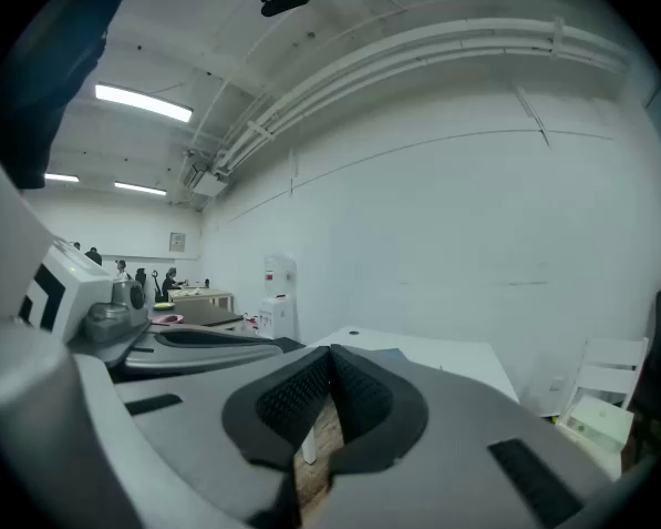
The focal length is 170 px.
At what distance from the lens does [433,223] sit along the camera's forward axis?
1.035m

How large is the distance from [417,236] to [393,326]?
2.239 ft

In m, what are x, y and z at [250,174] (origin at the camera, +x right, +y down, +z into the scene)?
(-1.438, -1.618, 2.629)

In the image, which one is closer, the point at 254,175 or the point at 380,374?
the point at 380,374

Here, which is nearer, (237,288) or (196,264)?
(237,288)

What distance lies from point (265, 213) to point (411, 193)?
1904 mm

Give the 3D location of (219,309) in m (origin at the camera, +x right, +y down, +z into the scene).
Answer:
(-1.136, 0.470, 1.504)

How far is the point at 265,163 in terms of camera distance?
2.358 m

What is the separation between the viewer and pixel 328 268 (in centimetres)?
155.5

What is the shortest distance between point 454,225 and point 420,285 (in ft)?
1.547

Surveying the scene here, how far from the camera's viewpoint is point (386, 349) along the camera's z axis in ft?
2.539

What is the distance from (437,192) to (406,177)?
0.264 metres

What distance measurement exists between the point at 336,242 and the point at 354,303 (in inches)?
22.31

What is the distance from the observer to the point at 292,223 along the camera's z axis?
1867mm

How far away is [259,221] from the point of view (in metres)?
2.309

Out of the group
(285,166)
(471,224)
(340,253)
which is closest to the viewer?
(471,224)

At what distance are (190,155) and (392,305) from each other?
12.248 feet

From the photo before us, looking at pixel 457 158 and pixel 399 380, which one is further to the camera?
pixel 457 158

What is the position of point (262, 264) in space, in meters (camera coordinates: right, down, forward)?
(-0.931, 0.002, 2.207)

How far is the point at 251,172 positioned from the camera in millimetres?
2605

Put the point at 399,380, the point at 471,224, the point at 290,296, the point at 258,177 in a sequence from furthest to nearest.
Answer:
the point at 258,177 → the point at 290,296 → the point at 471,224 → the point at 399,380

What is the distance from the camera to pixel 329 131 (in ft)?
5.255

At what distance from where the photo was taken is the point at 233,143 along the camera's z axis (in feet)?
7.035
